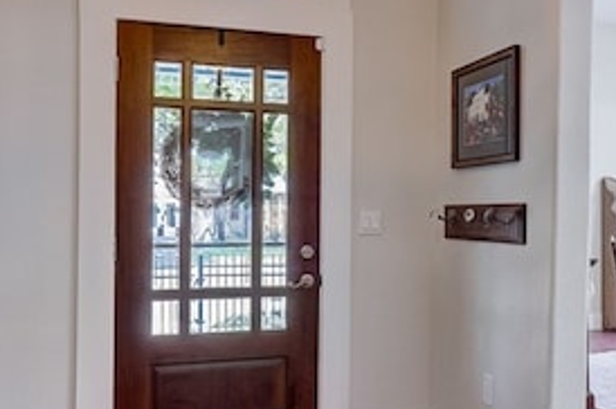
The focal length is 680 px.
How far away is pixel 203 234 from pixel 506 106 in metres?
1.48

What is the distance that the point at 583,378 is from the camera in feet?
8.09

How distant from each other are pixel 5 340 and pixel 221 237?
3.18ft

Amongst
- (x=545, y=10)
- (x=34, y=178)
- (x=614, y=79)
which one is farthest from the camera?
(x=614, y=79)

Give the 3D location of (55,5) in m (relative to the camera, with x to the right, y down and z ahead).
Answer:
(-1.06, -0.85, 3.05)

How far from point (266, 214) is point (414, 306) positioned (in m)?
0.91

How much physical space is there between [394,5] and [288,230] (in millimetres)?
1254

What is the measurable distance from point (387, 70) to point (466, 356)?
4.77 ft

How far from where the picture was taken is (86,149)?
305cm

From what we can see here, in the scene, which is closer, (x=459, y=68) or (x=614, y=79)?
(x=459, y=68)

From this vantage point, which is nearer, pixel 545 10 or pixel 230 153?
pixel 545 10

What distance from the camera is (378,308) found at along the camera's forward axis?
342cm

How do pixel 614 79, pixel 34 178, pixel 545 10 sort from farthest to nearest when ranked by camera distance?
pixel 614 79 > pixel 34 178 > pixel 545 10

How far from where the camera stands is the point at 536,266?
254 centimetres

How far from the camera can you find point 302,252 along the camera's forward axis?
332cm

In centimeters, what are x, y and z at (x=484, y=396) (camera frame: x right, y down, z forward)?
(78, 84, 292)

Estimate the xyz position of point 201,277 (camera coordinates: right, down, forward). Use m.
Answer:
(-0.47, 0.33, 3.22)

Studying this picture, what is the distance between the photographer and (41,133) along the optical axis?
3031 mm

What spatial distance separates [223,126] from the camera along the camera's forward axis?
3228mm

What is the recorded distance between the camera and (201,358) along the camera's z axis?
3.22 m

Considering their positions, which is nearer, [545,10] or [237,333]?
[545,10]

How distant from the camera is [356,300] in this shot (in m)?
3.38

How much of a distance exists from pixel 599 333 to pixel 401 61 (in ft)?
13.8
